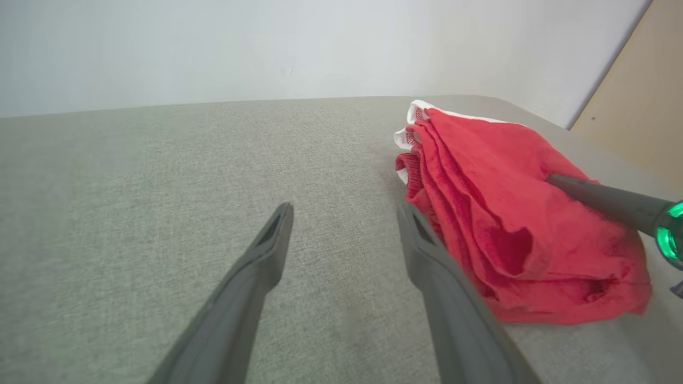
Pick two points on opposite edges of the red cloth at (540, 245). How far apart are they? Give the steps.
Actual size ≈ 18.2 cm
Opposite edges: (428, 119), (606, 319)
Apparent size = √((606 - 428)² + (319 - 119)²) = 268 px
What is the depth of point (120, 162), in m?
0.203
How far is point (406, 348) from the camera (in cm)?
13.7
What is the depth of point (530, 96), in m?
0.889
